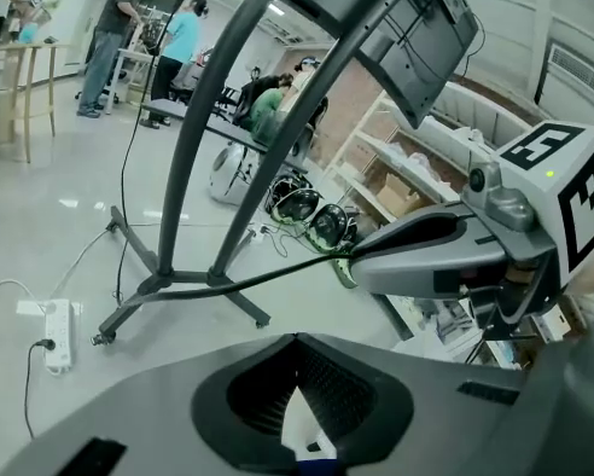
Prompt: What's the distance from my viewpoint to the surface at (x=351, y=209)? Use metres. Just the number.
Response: 1.805

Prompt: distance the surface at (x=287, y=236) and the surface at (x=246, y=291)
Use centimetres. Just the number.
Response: 79.5

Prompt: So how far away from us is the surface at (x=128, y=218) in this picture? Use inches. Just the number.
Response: 35.7

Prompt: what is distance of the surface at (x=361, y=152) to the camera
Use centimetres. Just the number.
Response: 258.9

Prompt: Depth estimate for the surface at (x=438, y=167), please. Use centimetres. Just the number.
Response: 187.5

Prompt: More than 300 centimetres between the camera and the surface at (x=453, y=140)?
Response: nope

